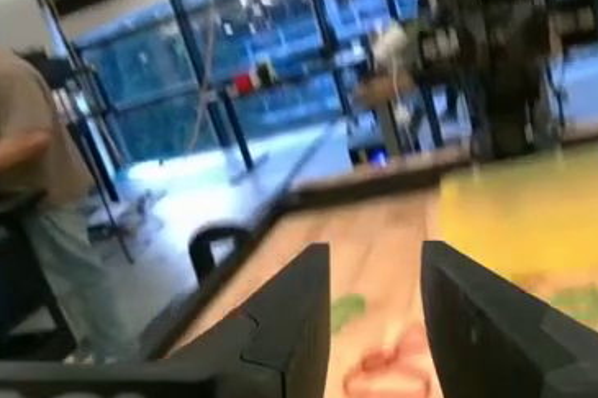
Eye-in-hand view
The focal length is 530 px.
**Question:** How far does the hand need to go straight ahead to be even with the shallow translucent yellow plastic bin seen at column 551, row 212 in inches?
**Answer:** 12.7 inches.

**Question:** Does the shallow translucent yellow plastic bin seen at column 551, row 212 appear on the left or right relative to the tool tip?
**Answer:** Right.

